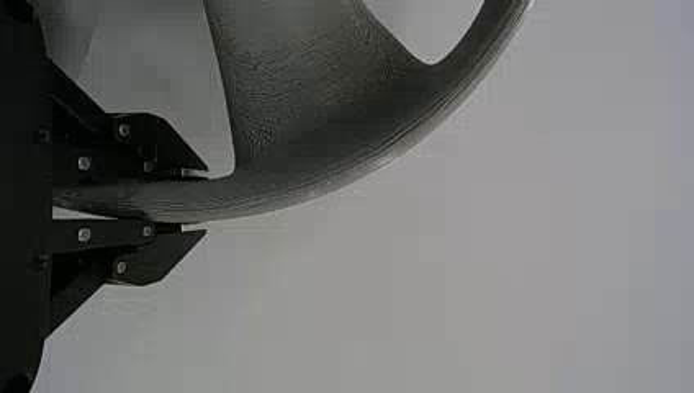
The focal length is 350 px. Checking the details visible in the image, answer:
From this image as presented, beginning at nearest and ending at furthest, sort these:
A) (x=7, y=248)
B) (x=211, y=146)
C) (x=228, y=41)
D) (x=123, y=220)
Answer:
(x=7, y=248)
(x=123, y=220)
(x=228, y=41)
(x=211, y=146)

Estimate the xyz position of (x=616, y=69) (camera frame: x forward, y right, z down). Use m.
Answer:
(0.216, 0.165, -0.081)

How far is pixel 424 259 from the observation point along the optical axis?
0.223 meters

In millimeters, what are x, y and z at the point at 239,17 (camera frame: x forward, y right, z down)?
(141, -44, -73)

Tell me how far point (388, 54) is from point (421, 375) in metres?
0.196

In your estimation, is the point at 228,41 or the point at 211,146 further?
the point at 211,146

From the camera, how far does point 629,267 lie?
22.6cm

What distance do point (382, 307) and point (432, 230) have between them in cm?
5.8

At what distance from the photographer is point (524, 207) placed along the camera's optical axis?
0.726ft

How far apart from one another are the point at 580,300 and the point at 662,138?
0.115m

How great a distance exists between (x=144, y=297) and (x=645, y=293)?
0.322 meters

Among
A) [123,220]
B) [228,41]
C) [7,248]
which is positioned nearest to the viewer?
[7,248]

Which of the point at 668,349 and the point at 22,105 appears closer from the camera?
the point at 22,105

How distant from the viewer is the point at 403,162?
217mm

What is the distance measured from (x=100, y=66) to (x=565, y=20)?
0.281 m

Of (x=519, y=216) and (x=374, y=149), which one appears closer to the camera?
(x=374, y=149)

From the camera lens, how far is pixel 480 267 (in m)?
0.224

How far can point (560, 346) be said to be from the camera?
0.754ft

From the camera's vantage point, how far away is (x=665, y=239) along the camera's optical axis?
0.225 metres

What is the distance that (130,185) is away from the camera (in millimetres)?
113

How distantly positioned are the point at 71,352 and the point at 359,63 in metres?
0.248

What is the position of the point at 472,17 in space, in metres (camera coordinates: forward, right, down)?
(0.211, 0.074, -0.110)

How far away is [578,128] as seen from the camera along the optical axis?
218mm
